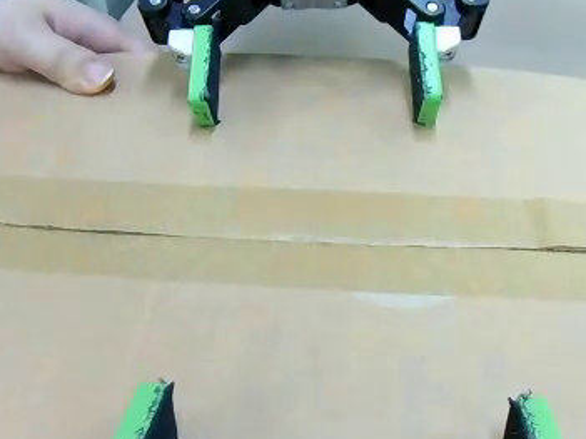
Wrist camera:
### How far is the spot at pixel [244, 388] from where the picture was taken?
Roughly 6 inches.

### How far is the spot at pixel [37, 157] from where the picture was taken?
Roughly 10 inches.

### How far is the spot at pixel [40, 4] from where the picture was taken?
Roughly 12 inches.

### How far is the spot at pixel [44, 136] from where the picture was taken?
Roughly 10 inches.

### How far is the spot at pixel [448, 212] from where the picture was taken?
Roughly 8 inches.

